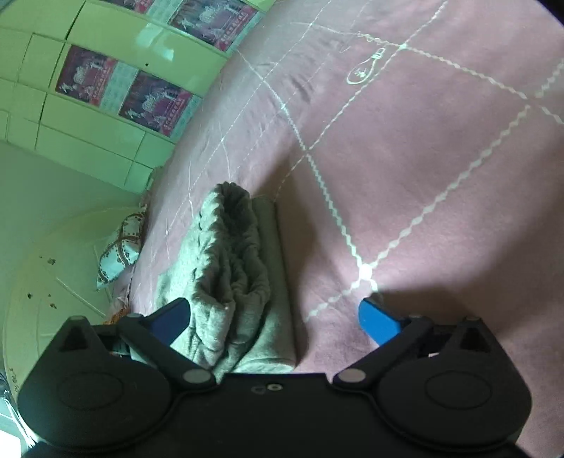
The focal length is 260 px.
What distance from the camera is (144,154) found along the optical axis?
184.6 cm

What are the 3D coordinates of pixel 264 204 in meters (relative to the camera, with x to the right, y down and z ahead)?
(-0.011, -0.034, 0.263)

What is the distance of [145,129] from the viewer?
170.8 centimetres

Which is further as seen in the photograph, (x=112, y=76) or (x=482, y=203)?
(x=112, y=76)

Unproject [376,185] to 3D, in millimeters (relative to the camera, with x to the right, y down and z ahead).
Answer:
(67, -36, 164)

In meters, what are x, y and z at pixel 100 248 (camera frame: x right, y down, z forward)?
(-1.162, 0.061, 1.466)

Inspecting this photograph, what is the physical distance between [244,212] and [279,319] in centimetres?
11.1

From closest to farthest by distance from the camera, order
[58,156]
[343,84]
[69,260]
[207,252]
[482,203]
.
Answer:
[482,203] → [207,252] → [343,84] → [69,260] → [58,156]

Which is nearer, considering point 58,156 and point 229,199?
point 229,199

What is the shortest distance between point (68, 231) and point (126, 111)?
0.96 metres

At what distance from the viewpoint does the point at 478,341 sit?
6.5 centimetres

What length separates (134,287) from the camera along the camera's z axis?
0.93m

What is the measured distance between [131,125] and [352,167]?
2031mm

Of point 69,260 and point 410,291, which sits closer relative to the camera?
point 410,291

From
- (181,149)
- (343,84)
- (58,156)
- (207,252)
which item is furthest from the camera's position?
(58,156)

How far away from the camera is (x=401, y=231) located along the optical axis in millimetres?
136

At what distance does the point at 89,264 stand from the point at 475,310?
1.78 metres

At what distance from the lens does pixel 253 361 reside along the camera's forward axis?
170mm

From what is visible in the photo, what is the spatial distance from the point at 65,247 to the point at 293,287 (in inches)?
68.35

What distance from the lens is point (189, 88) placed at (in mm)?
1580

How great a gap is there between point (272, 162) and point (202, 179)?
0.29 metres

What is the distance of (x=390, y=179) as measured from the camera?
0.512ft

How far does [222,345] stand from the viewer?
17.3 centimetres
